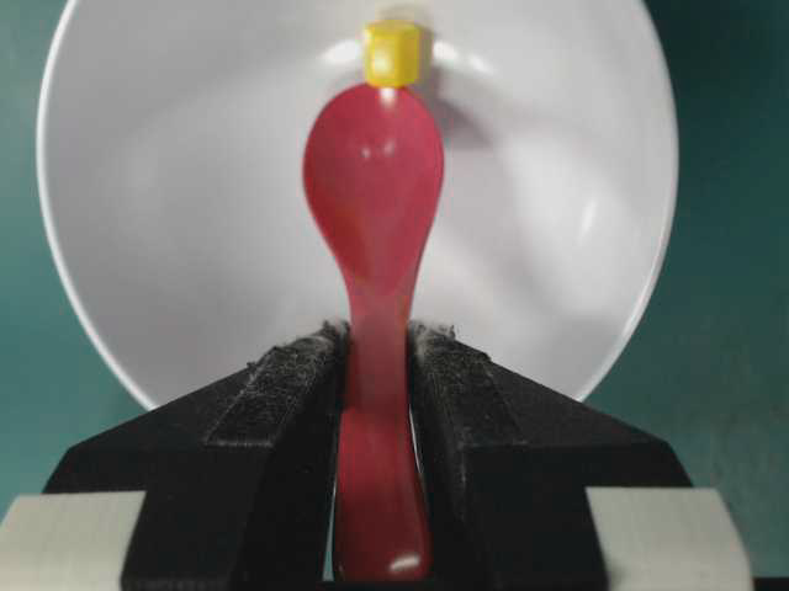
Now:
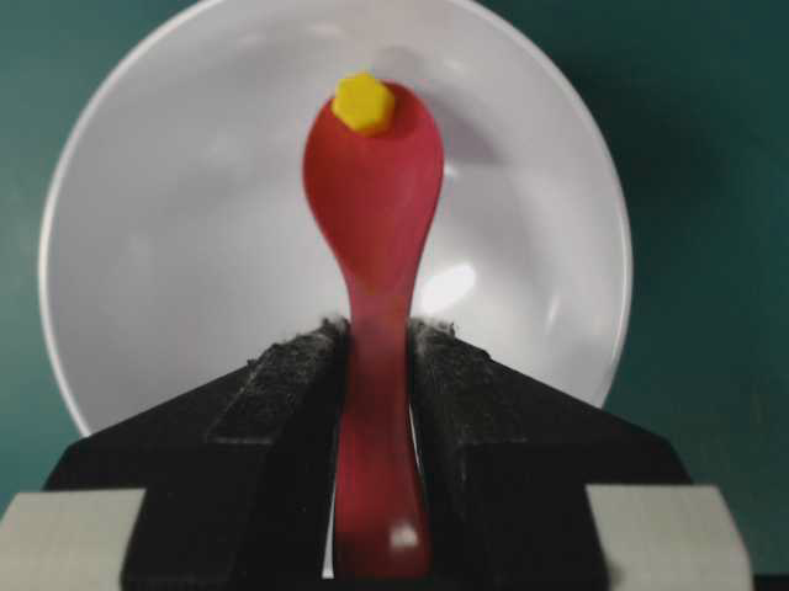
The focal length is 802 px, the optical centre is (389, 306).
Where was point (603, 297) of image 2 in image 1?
[642, 225]
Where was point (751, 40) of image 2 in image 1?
out of view
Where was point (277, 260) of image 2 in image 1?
[294, 147]
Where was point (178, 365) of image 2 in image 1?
[189, 260]
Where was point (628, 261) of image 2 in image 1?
[673, 193]
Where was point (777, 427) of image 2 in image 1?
out of view
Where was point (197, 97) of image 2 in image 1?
out of view
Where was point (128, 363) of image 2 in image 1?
[138, 261]
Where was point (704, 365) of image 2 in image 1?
[741, 278]
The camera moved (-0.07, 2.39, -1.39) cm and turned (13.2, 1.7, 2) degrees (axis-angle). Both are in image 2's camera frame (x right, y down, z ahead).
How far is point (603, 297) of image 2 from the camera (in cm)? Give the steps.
Same point in image 1: (642, 225)
Lens distortion: small
With the camera's turn undone = (642, 225) rotated by (-13.2, -1.7, -2) degrees = (617, 402)
Parallax in y = 402 − 297 = 105 px
Pixels from centre = 402 − 306 = 96 px
Depth = (focal length × move down − pixels from centre × move ahead) ÷ parallax = (802 × 2.39 − 96 × (-1.39)) ÷ 105 = (1916.78 − (-133.44)) ÷ 105 = 2050.22 ÷ 105 = 19.5 cm
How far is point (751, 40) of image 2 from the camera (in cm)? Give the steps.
Same point in image 1: out of view, so can't triangulate
Depth ≈ 24.2 cm
